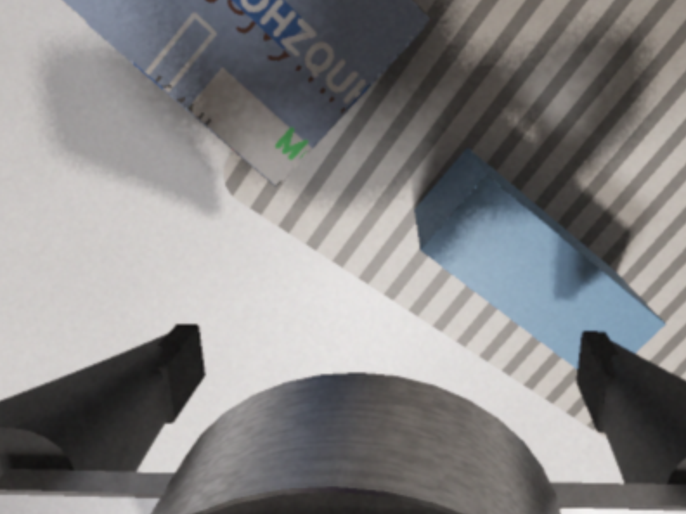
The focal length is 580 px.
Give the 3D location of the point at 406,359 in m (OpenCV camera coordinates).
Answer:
(0.026, 0.042, 0.235)

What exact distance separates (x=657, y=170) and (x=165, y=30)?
0.560ft

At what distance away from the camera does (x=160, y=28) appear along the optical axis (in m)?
0.172

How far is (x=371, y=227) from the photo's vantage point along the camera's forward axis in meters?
0.214

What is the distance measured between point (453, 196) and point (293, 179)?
6.2cm

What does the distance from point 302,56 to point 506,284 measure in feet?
0.302

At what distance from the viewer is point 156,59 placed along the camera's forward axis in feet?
0.574

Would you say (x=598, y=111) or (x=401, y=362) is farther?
(x=401, y=362)

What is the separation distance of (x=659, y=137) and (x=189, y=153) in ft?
0.550

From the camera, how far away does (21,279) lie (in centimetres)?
23.4

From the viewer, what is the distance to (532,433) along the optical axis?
24.4cm

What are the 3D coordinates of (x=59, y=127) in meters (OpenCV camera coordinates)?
(-0.096, -0.045, 0.211)

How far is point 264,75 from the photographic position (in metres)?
0.174

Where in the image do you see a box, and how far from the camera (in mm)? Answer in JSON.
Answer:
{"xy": [234, 21], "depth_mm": 169}

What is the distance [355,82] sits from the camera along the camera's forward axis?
172 millimetres

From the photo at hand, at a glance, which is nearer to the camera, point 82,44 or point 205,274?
point 82,44

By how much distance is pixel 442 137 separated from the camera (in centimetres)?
20.0

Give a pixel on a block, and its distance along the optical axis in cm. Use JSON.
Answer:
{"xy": [527, 262], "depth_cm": 17.0}
